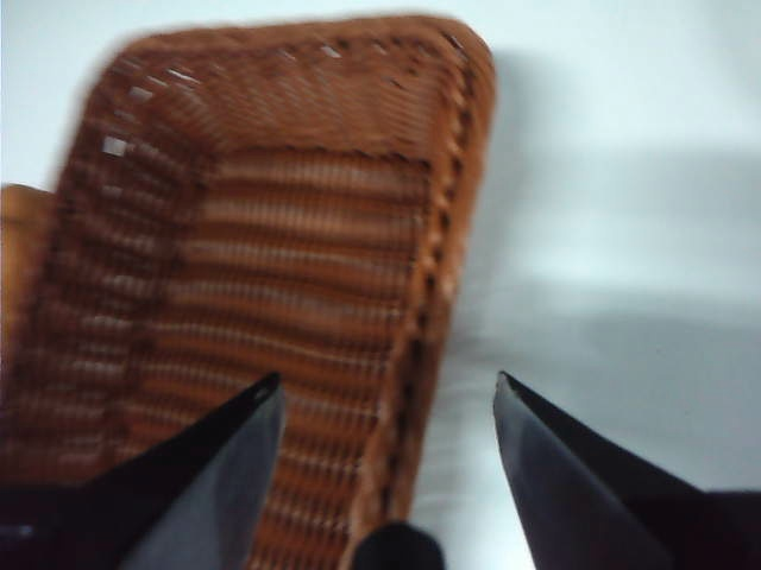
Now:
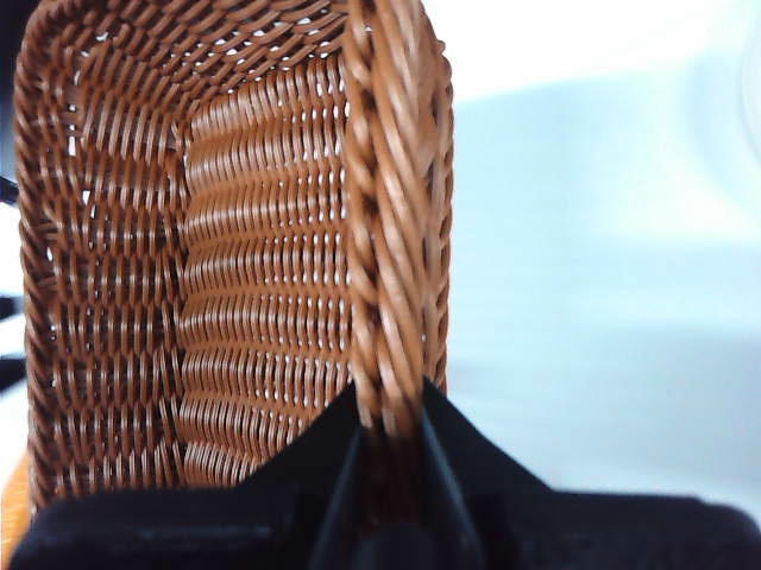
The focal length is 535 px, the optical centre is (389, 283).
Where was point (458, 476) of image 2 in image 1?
on the gripper
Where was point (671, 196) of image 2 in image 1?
[665, 85]
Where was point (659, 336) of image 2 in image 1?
[638, 272]
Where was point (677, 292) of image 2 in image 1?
[664, 215]
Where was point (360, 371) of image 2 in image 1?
moved
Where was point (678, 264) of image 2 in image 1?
[668, 177]
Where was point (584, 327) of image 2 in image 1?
[543, 258]
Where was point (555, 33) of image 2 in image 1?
out of view
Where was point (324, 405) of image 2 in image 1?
on the gripper
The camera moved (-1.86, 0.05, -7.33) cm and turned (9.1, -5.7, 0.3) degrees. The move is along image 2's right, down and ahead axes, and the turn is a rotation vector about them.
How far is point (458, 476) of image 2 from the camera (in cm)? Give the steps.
In image 1: it moves with the camera, so can't triangulate
Depth ≈ 8.6 cm
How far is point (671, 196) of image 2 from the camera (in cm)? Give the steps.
In image 1: (665, 85)
Lens distortion: small
Corrected for the turn = (665, 85) rotated by (-9.1, 5.7, -0.3) degrees = (721, 167)
Shift in x = 721 - 671 = 50 px
Pixels from centre = 721 - 389 = 332 px
Depth = (focal length · move right - pixels from centre · move ahead) / shift = (535 · (-1.86) - 332 · (-7.33)) / 50 = (-995.1 - (-2433.56)) / 50 = 1438.46 / 50 = 28.8 cm
